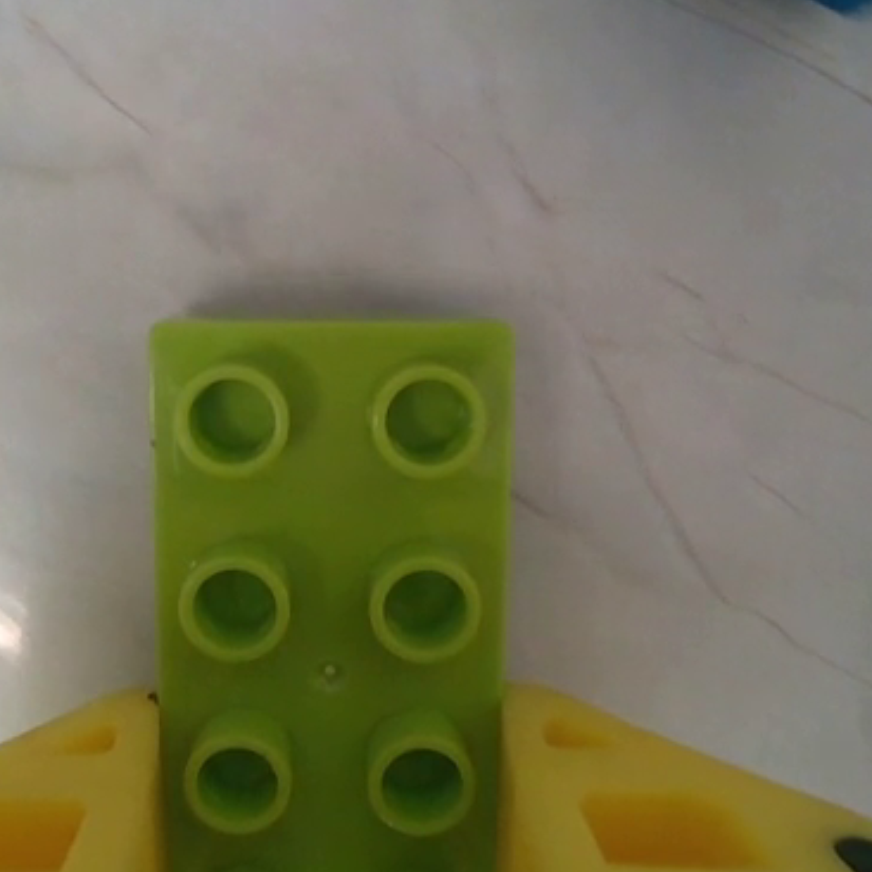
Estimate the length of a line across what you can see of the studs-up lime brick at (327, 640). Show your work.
Real size: about 3.0 cm
Edges: (160, 640), (502, 640)
Size in the image = 502 - 160 = 342 px
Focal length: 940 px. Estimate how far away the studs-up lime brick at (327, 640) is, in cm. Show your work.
Distance = focal length * real size / size in the image = 940 * 3.0 / 342 = 8.2 cm
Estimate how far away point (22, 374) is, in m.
0.092
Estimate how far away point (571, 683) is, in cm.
9.8
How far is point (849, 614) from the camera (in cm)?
9.9
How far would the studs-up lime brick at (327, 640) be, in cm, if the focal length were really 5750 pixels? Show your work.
Distance = focal length * real size / size in the image = 5750 * 3.0 / 342 = 50.4 cm
